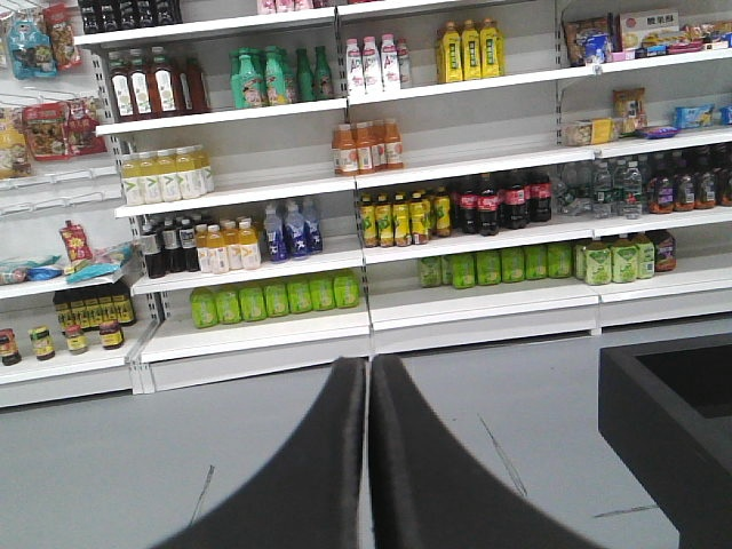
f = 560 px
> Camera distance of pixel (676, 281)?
~7.3 ft.
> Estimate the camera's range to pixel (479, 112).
~7.6 ft.
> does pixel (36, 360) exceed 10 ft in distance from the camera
No.
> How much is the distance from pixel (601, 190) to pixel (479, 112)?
~1.9 ft.
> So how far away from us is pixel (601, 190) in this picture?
~7.5 ft.
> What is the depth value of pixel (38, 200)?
~7.6 ft.
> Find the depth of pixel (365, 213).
~7.3 ft.
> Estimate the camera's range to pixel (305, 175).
~7.8 ft.
